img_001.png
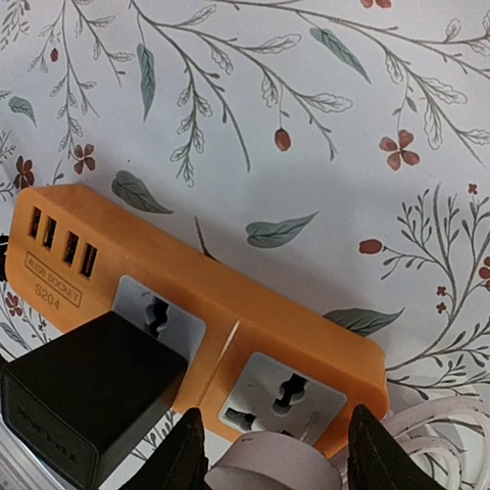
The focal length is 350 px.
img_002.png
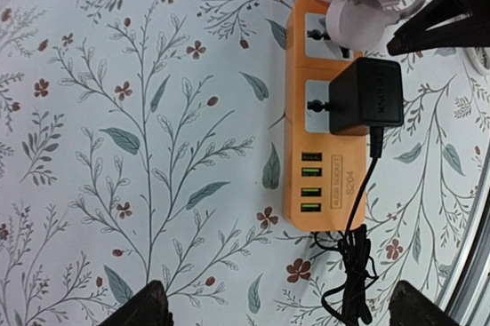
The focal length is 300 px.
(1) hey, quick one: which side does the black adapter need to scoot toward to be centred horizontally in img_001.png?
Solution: right
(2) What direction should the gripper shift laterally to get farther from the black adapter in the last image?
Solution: left
